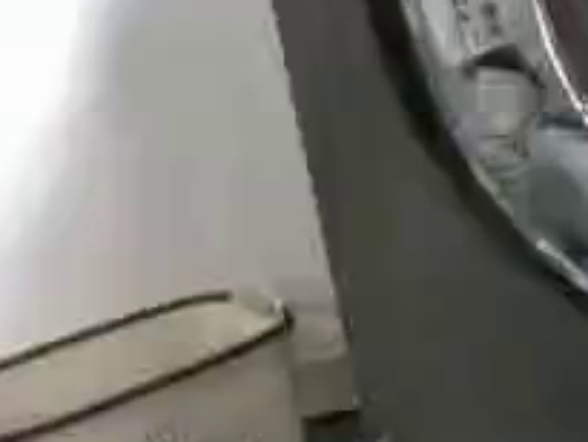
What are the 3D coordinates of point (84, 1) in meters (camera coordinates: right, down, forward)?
(-0.279, -0.307, 1.433)

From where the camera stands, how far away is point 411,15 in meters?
0.495

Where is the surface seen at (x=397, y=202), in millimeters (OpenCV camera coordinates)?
(63, -11, 571)

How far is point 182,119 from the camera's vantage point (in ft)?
4.818

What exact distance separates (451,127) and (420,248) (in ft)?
0.327

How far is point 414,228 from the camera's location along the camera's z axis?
572 mm

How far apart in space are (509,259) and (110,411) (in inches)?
24.19

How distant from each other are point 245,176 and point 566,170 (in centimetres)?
101.7

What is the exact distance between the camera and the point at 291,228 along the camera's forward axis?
1.506 m

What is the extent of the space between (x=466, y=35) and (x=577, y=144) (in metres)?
0.083

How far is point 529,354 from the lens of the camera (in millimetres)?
578

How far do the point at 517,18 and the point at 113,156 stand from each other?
1068 mm

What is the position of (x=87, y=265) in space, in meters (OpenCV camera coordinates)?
(-0.293, 0.066, 1.526)

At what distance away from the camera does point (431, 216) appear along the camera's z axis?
56.7cm

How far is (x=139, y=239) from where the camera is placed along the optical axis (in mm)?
1514

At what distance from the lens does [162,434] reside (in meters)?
1.097

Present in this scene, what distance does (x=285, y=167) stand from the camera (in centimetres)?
148.4
